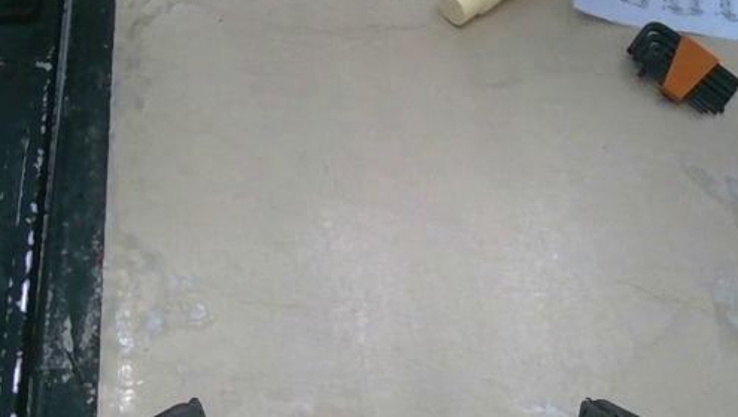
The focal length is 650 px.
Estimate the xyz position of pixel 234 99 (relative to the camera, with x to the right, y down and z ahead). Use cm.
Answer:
(-8.8, -7.2, 44.0)

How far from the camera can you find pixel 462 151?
0.419 m

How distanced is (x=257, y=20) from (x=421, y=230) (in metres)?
0.203

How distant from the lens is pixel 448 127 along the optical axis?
428 millimetres

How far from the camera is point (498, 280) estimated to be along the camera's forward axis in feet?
1.220

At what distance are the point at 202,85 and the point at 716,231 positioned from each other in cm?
34.5

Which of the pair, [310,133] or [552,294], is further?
[310,133]

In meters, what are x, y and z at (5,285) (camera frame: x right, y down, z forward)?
(-0.203, 0.043, 0.368)

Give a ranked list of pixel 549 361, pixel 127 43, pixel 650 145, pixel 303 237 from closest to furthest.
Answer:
pixel 549 361 < pixel 303 237 < pixel 650 145 < pixel 127 43

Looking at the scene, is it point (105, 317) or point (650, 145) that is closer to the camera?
point (105, 317)

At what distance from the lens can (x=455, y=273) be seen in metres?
0.375

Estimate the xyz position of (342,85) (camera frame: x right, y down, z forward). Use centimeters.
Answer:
(-1.7, -8.2, 44.6)

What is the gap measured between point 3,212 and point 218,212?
125 mm

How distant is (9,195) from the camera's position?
398 mm

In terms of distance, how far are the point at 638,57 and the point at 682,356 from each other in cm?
20.9

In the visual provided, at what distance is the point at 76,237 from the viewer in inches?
15.33

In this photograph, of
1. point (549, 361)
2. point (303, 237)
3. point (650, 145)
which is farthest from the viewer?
point (650, 145)

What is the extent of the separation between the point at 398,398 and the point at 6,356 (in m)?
0.210

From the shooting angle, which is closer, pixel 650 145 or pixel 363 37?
pixel 650 145

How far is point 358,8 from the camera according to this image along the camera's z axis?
0.483 meters

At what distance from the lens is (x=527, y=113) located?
17.09 inches

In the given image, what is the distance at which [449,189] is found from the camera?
1.324 feet

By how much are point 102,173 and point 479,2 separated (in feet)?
0.902
